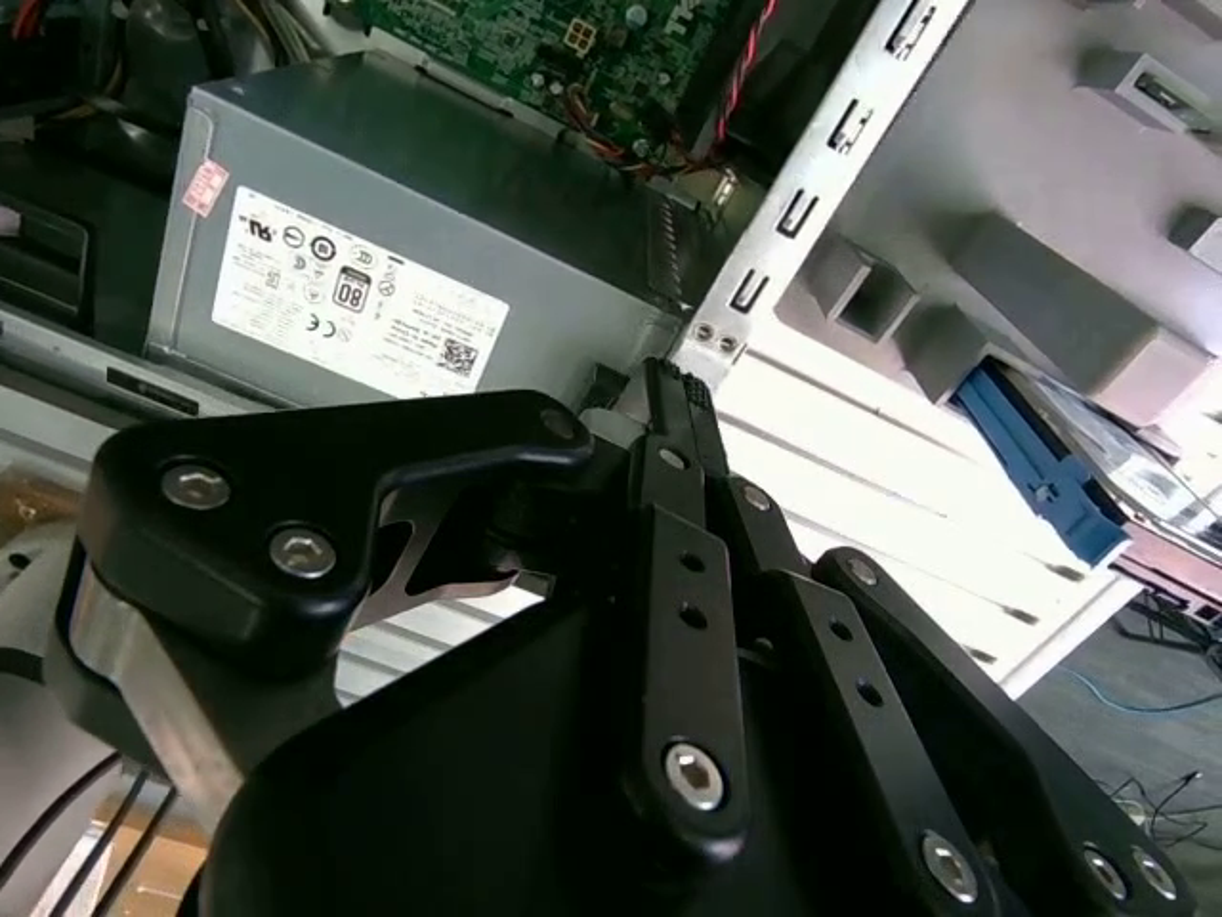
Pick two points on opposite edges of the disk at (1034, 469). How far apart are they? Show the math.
Actual size ≈ 2.2 cm
Opposite edges: (1016, 486), (1062, 445)
Size in pixels = sqrt((1062 - 1016)^2 + (486 - 445)^2) = 62 px
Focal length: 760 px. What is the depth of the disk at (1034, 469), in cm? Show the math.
Depth = focal length * actual size / size in pixels = 760 * 2.2 / 62 = 27.0 cm
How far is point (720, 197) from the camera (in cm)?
30.5
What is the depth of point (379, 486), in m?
0.086
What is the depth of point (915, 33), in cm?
16.0
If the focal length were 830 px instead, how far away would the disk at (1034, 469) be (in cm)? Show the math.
Depth = focal length * actual size / size in pixels = 830 * 2.2 / 62 = 29.5 cm
